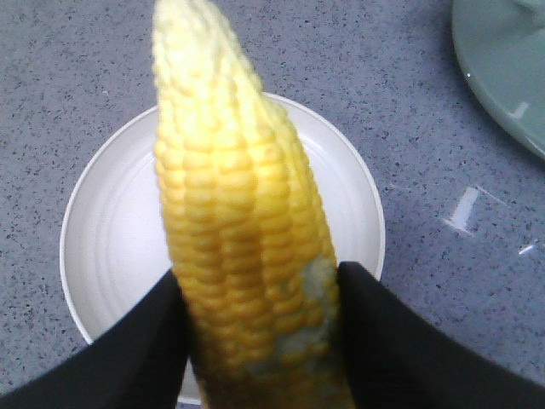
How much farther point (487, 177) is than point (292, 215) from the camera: 19 centimeters.
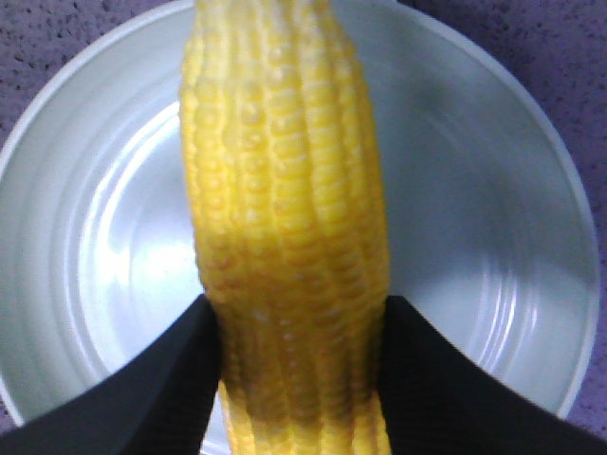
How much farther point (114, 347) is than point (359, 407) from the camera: 7 centimeters.
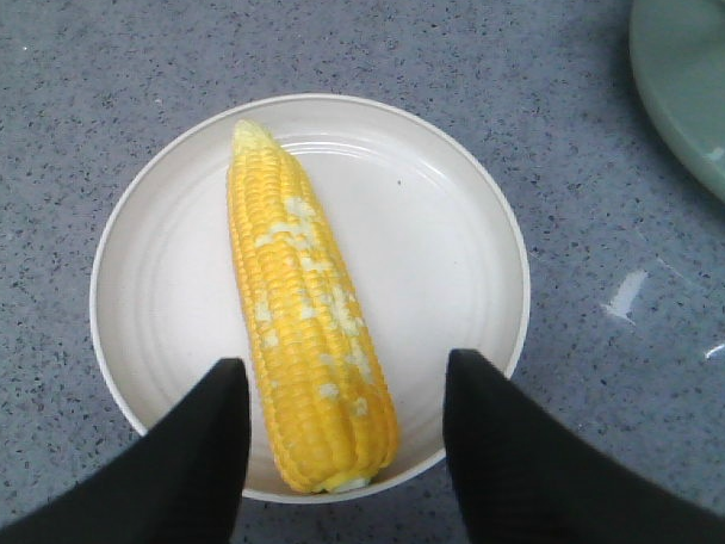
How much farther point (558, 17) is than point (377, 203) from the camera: 7 centimeters.
